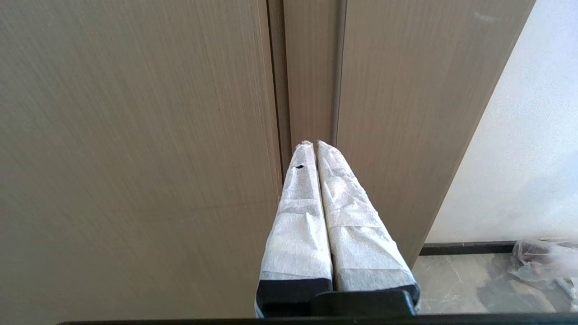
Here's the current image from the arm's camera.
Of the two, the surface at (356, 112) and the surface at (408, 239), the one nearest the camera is the surface at (356, 112).
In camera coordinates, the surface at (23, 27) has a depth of 238 millimetres.
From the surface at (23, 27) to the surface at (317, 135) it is 304 millimetres.
